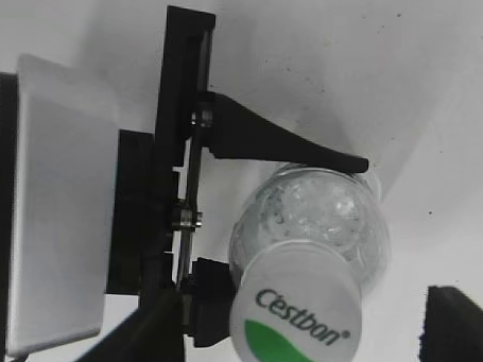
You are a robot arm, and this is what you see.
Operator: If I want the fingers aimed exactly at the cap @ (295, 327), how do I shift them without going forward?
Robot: 2 mm to the left, 1 mm up
